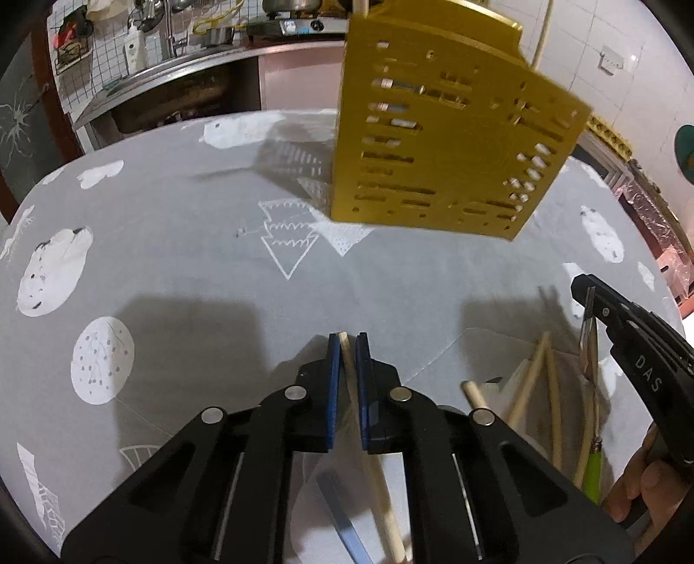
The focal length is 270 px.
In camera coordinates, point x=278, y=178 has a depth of 188 mm.
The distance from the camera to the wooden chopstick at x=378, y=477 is 95 mm.
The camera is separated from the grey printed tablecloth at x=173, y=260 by 142 mm.
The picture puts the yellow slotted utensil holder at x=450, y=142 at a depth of 123 mm.
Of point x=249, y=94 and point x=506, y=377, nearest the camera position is point x=506, y=377.
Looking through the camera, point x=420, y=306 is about 145 mm away.
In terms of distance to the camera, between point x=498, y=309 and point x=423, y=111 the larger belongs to point x=498, y=309.
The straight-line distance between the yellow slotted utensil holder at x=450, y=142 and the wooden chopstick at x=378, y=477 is 169 mm.
